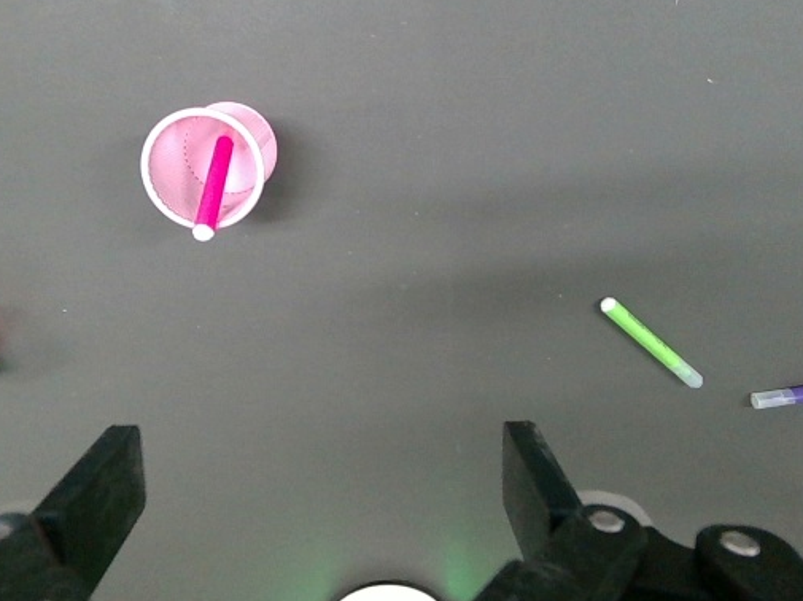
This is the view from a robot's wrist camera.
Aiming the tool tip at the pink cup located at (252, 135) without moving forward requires 71 mm left and 106 mm up.
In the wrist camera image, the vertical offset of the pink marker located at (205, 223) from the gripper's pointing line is 43 mm up.
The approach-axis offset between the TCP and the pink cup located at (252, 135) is 290 mm.
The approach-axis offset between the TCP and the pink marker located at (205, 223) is 282 mm.
